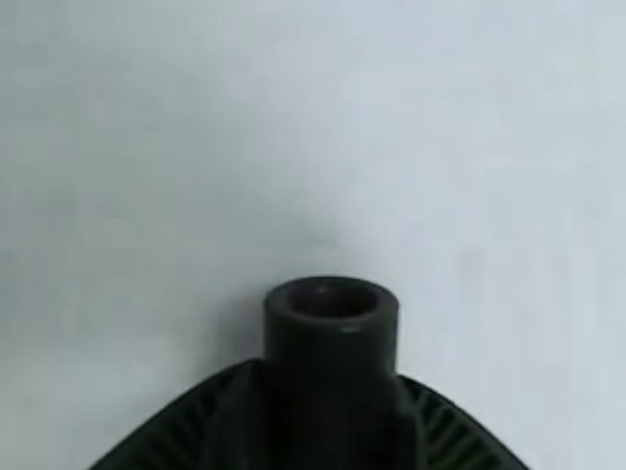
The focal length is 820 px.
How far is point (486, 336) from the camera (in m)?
0.129
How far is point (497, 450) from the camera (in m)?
0.108
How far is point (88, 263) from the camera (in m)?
0.125
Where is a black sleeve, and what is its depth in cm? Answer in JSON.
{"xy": [330, 332], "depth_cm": 11.0}
